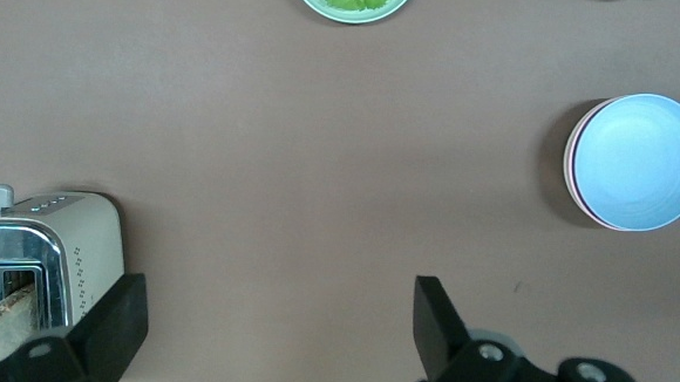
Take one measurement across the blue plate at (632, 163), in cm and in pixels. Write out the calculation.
True size ≈ 19.4 cm
Edge pixels: (621, 96), (621, 230)
Size in the image = 230 - 96 = 134 px
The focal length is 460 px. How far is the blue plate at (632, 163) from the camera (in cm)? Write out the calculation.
Depth = focal length * true size / size in the image = 460 * 19.4 / 134 = 66.6 cm
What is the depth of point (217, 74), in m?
0.668
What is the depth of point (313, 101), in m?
0.674
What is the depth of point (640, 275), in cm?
70.5
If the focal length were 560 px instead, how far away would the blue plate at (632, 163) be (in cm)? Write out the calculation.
Depth = focal length * true size / size in the image = 560 * 19.4 / 134 = 81.1 cm
